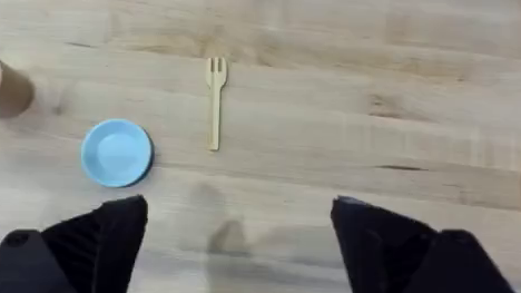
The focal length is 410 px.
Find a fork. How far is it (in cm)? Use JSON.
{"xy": [216, 70], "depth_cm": 47.9}
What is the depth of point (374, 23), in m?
0.49
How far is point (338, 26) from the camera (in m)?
0.49
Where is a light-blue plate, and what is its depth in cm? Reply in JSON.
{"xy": [117, 145], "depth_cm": 46.5}
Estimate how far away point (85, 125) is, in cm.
47.5
